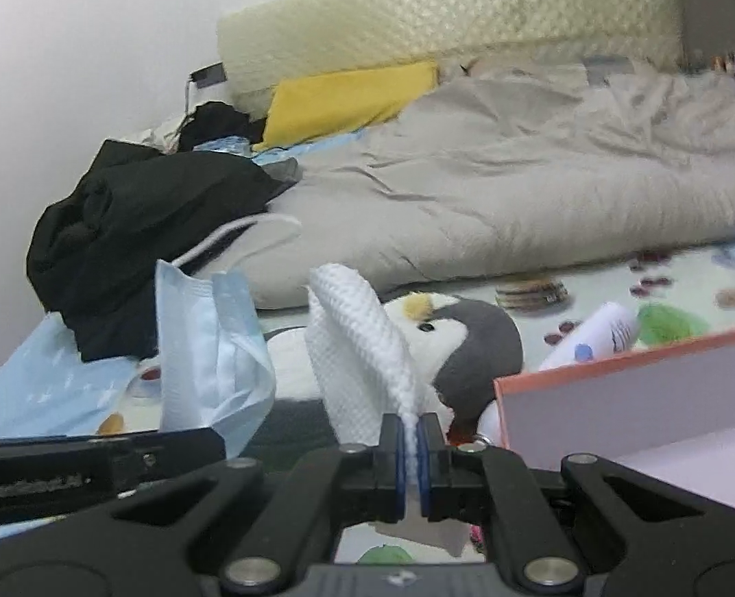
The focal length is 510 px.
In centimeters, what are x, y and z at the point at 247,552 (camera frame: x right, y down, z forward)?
(-1.7, 3.4, 6.1)

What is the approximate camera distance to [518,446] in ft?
1.290

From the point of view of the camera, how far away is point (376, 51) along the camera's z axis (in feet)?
5.792

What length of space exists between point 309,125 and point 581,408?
1.497 metres

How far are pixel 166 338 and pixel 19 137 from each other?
1655 millimetres

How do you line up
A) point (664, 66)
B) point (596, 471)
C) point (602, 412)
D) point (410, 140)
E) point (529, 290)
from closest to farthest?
point (596, 471)
point (602, 412)
point (529, 290)
point (410, 140)
point (664, 66)

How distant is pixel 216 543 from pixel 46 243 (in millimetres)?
890

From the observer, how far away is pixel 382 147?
3.596 feet

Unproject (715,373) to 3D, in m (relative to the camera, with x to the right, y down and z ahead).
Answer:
(0.286, 0.062, 0.347)

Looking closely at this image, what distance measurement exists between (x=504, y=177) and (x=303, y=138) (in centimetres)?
107.0

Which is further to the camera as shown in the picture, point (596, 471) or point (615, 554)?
point (596, 471)

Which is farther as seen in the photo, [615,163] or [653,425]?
[615,163]

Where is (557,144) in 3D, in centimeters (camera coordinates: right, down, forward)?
(34.5, -28.5, 86.4)

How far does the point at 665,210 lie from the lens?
60.6 cm

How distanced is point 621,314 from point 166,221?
0.713 m

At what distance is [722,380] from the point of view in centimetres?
35.0

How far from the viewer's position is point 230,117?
190.0 cm

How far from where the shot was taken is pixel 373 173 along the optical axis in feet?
3.161

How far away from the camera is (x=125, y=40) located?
185.6 cm

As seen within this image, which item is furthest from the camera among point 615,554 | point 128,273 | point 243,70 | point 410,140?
point 243,70

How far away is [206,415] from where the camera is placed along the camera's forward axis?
0.217 metres

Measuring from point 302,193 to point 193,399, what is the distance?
0.842 metres

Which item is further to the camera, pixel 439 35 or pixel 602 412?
pixel 439 35
